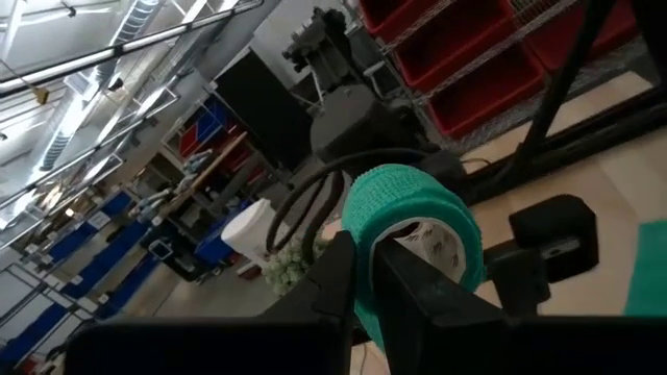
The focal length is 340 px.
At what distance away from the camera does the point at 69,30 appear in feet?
11.44

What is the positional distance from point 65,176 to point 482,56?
5553 millimetres

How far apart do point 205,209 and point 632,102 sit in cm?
344.7

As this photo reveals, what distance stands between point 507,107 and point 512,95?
0.227 ft

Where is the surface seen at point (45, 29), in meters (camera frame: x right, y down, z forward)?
(-2.801, -1.554, 3.221)

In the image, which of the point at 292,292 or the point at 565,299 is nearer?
the point at 292,292

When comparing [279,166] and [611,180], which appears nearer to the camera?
[611,180]

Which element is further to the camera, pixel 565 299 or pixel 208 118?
pixel 208 118

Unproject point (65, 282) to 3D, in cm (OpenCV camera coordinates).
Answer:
(-334.9, 114.2, 412.4)

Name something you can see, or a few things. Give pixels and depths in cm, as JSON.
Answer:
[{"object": "roll", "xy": [412, 221], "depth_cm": 10.1}]

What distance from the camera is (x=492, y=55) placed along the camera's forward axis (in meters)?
1.67

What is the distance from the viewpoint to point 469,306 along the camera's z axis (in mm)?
61

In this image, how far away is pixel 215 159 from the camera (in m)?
3.76

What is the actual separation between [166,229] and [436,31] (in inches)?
128.65

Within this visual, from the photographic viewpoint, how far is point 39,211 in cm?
456.5

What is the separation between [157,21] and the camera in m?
4.36

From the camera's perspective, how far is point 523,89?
1.68m

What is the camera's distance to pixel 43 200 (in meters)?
4.61
